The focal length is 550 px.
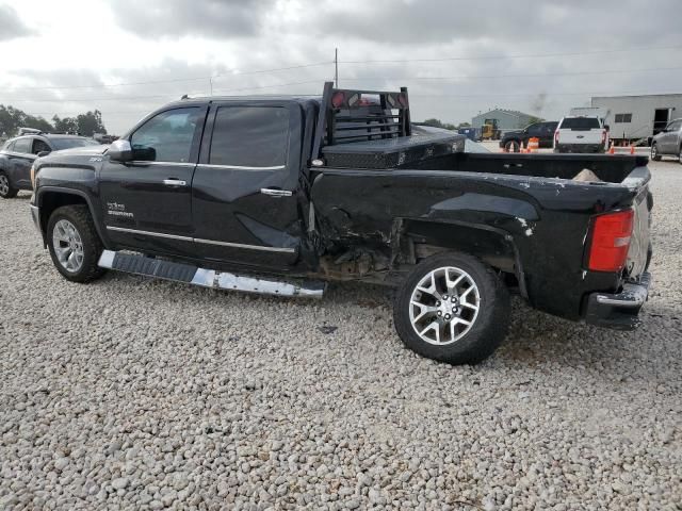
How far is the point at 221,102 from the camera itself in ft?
14.8

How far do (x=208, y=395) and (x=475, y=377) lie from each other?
167 cm

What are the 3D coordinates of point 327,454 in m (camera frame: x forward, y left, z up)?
(2.74, 0.07, -0.99)

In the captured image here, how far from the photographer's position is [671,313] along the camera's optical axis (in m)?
4.52

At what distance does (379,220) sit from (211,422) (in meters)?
1.72

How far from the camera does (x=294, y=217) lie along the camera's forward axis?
13.6ft

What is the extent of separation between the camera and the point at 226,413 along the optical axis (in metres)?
3.10

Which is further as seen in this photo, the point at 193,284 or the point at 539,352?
the point at 193,284

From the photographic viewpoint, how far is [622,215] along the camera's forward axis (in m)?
3.04

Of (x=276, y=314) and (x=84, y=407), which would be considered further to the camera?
(x=276, y=314)

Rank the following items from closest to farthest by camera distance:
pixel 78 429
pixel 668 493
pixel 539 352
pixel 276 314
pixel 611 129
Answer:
pixel 668 493 → pixel 78 429 → pixel 539 352 → pixel 276 314 → pixel 611 129

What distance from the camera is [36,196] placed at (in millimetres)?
5508

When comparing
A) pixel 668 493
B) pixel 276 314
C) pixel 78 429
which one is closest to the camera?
pixel 668 493

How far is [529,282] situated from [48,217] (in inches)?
188

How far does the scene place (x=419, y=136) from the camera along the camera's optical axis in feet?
16.9

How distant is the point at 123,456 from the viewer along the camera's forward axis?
275 centimetres

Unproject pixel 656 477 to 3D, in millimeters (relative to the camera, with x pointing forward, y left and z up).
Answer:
(2555, -1470, -1034)

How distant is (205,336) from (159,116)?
79.9 inches

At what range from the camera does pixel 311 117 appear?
13.7ft

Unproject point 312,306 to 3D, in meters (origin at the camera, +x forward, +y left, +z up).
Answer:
(4.75, 0.24, -0.44)

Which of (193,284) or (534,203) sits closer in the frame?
(534,203)

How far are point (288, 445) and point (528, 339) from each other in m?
2.12

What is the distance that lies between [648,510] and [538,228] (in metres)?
1.54
